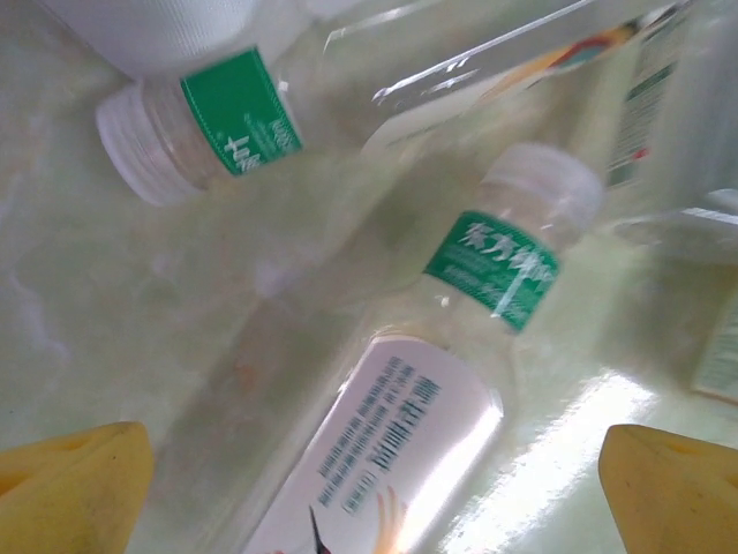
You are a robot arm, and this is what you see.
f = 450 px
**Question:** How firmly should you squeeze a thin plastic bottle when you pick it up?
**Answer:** Gently, so it doesn't crumple.

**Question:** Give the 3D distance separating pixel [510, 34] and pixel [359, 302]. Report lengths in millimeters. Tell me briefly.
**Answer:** Roughly 134 mm.

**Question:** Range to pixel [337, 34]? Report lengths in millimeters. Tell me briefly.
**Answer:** Roughly 192 mm from the viewpoint.

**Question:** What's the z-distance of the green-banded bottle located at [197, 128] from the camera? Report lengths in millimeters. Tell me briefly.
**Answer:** About 143 mm.

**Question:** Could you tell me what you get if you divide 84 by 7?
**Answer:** 84 divided by 7 is 12.

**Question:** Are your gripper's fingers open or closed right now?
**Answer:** Open, spread wide apart.

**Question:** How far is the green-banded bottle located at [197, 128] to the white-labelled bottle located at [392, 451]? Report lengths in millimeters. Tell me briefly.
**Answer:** Looks like 116 mm.

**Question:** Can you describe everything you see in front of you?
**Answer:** Clear plastic bottles with green neck bands and pale caps are lying on a shiny, marbled greenish surface. Other clear plastic and a white object are partly in view near the edges, and a bright reflection shines on the surface at the lower right. My two yellow gripper fingers show at the bottom left and right.

